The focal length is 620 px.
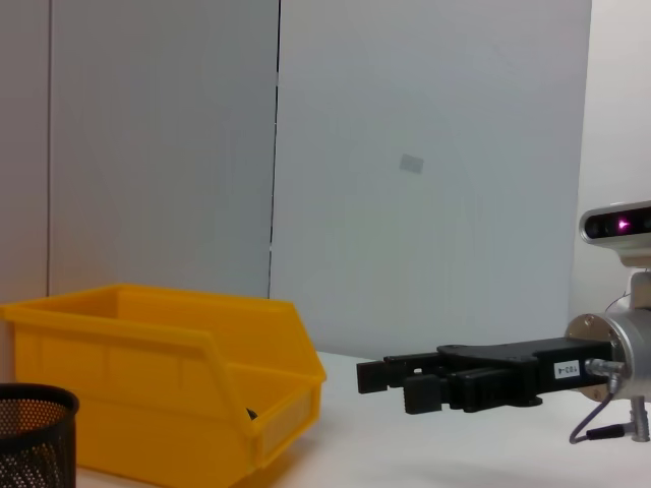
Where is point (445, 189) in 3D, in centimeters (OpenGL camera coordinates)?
(16.4, 7.4, -80.3)

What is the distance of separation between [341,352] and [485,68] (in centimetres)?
42.0

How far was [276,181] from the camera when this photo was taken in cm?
88.6

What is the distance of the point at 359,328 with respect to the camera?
0.86m

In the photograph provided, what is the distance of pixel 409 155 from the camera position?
0.82 meters

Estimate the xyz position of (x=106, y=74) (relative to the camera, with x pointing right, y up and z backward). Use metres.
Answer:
(-0.192, 0.156, -0.567)

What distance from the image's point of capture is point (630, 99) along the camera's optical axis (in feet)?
7.40

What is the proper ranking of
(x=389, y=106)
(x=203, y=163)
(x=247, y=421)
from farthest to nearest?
(x=389, y=106)
(x=203, y=163)
(x=247, y=421)

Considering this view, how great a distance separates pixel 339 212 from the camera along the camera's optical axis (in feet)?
2.81

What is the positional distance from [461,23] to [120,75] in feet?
1.41

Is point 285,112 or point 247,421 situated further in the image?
point 285,112

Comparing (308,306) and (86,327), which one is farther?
(308,306)

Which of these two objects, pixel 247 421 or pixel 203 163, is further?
pixel 203 163

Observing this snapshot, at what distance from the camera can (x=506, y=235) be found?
0.78 m

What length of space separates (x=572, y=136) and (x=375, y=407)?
39.9 cm

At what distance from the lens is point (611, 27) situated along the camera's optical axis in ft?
7.38

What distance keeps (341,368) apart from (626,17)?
205.1cm

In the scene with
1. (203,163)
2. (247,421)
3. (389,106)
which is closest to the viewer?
(247,421)

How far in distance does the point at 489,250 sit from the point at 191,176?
38.1 centimetres

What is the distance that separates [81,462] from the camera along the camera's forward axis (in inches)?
18.59

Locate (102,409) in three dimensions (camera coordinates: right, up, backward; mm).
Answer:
(-158, -119, -456)

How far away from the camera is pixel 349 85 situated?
32.96 inches

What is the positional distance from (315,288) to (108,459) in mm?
452
